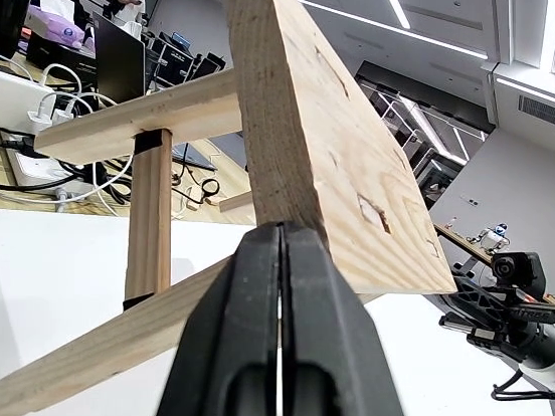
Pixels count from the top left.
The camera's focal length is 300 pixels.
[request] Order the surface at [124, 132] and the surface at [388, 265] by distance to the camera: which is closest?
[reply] surface at [388, 265]
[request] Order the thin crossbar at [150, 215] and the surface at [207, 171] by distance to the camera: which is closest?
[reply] thin crossbar at [150, 215]
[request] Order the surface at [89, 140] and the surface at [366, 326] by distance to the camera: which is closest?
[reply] surface at [366, 326]
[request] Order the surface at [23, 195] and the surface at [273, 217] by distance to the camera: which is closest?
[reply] surface at [273, 217]
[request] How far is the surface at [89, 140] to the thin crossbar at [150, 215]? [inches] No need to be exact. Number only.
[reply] 3
